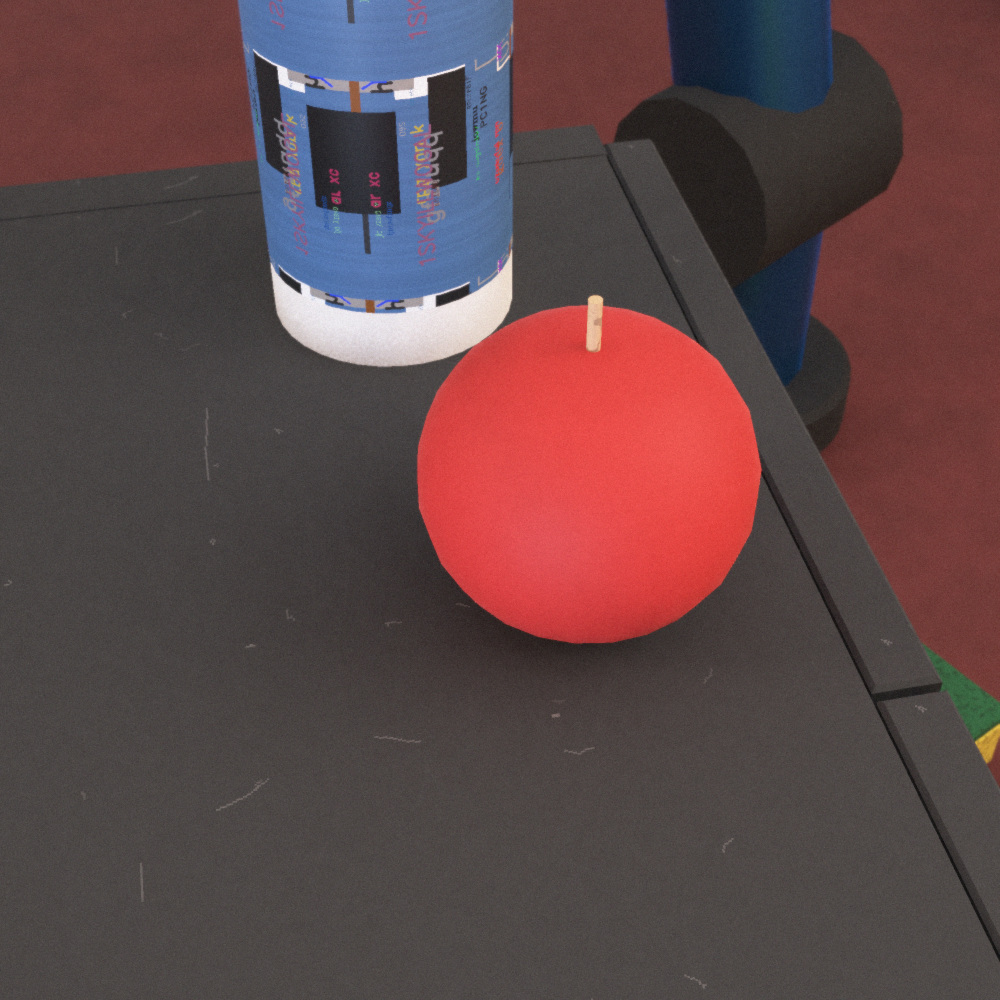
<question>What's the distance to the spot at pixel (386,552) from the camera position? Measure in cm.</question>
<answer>31.5 centimetres, roughly.</answer>
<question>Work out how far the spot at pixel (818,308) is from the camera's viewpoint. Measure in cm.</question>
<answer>Roughly 93.4 centimetres.</answer>
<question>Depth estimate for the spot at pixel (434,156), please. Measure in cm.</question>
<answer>Maybe 32.6 centimetres.</answer>
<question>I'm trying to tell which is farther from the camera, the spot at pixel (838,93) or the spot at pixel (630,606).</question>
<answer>The spot at pixel (838,93) sits farther back.</answer>
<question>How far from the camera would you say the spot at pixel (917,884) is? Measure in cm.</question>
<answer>25.8 centimetres.</answer>
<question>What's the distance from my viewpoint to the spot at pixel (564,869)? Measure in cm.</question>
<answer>It's 26.0 centimetres away.</answer>
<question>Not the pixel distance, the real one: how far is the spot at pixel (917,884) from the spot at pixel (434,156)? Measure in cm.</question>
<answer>17.2 centimetres or so.</answer>
